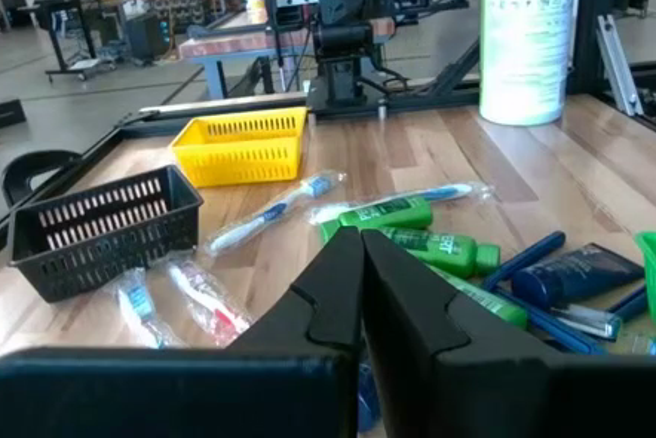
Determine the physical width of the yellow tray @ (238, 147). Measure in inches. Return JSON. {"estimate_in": 5.8}
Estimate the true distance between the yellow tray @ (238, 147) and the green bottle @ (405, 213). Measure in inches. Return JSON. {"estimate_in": 9.1}
